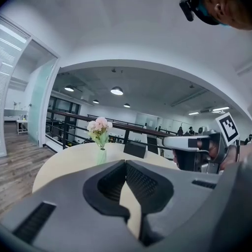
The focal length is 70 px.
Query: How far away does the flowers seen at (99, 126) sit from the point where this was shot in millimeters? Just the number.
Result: 389
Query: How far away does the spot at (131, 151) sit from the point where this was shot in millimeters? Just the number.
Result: 686
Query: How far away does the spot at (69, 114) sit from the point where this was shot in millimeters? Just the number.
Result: 1299
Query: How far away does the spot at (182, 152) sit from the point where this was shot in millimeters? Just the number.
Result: 154
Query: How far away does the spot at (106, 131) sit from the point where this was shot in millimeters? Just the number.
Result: 410
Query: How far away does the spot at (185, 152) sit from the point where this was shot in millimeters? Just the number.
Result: 150
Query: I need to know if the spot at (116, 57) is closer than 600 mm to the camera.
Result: no
